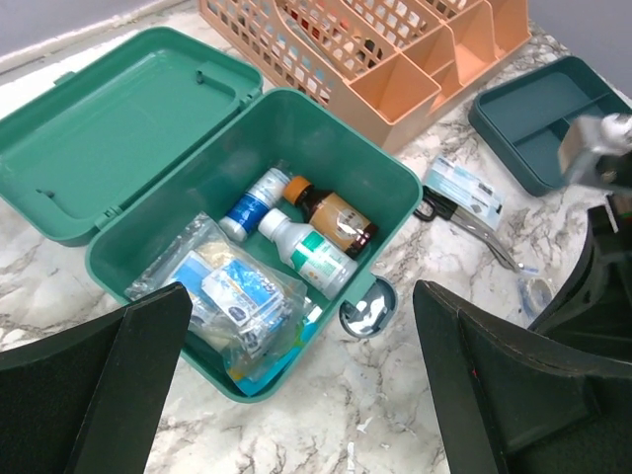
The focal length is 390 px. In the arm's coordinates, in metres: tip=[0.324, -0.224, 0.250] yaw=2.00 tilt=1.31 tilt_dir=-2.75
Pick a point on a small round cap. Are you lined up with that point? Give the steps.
Small round cap: pixel (367, 307)
Going straight down, the gripper lands at: (277, 363)
Offset right in the picture ≈ 0.060 m
Offset up in the picture ≈ 0.028 m
Picture right, in the arm's axes = (cos(yaw), sin(yaw)) = (cos(2.00), sin(2.00)) = (-0.416, 0.909)
Picture up, in the arm's axes = (-sin(yaw), cos(yaw)) = (-0.909, -0.416)
Move = offset right · picture right + offset up · picture up = 0.060 · (-0.416, 0.909) + 0.028 · (-0.909, -0.416) = (-0.050, 0.043) m
Goal = tip + move = (0.324, -0.224) + (-0.050, 0.043) = (0.274, -0.181) m
Length of the move = √((-0.050)² + 0.043²) = 0.066 m
Lined up (within 0.02 m)? 0.066 ≥ 0.02, so no
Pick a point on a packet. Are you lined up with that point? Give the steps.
Packet: pixel (464, 193)
Going straight down, the gripper lands at: (277, 363)
Offset right in the picture ≈ 0.213 m
Offset up in the picture ≈ 0.195 m
Picture right, in the arm's axes = (cos(yaw), sin(yaw)) = (cos(2.00), sin(2.00)) = (-0.416, 0.909)
Picture up, in the arm's axes = (-sin(yaw), cos(yaw)) = (-0.909, -0.416)
Move = offset right · picture right + offset up · picture up = 0.213 · (-0.416, 0.909) + 0.195 · (-0.909, -0.416) = (-0.266, 0.112) m
Goal = tip + move = (0.324, -0.224) + (-0.266, 0.112) = (0.058, -0.112) m
Length of the move = √((-0.266)² + 0.112²) = 0.289 m
Lined up (within 0.02 m)? 0.289 ≥ 0.02, so no
